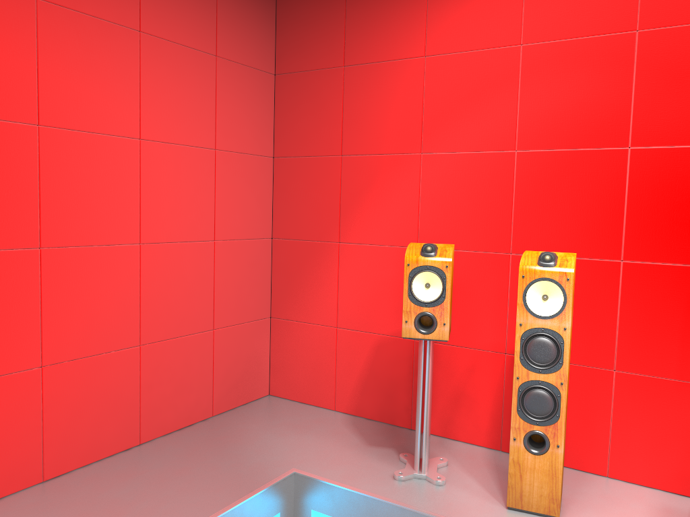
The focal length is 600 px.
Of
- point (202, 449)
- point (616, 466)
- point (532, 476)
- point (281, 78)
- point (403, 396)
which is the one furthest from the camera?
point (281, 78)

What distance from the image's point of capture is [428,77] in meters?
3.11

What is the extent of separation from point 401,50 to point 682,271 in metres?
1.75

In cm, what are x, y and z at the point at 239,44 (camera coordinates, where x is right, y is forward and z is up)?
(-59, 337, 121)

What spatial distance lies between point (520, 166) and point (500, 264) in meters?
0.49

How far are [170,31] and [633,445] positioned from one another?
293 cm

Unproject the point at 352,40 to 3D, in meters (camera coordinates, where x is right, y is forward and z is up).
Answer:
(0.04, 3.34, 1.22)

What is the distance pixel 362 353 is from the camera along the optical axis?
3416 mm

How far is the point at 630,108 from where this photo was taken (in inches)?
103

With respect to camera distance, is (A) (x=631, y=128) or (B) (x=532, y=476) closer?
(B) (x=532, y=476)

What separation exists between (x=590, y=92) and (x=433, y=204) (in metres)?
0.91

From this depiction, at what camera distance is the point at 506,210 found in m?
2.93

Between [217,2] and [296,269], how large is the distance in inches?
61.2

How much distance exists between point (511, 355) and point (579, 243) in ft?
2.10

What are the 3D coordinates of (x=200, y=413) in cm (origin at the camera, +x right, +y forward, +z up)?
(-80, 330, -86)

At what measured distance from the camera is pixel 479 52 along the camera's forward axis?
2956mm

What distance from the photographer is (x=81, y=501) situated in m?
2.40

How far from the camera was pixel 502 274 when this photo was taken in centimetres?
296

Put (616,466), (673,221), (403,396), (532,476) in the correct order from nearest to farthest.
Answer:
(532,476), (673,221), (616,466), (403,396)

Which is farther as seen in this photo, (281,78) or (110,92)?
(281,78)

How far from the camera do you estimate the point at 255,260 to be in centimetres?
360

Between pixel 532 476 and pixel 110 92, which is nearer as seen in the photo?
pixel 532 476

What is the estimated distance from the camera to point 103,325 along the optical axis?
274 centimetres
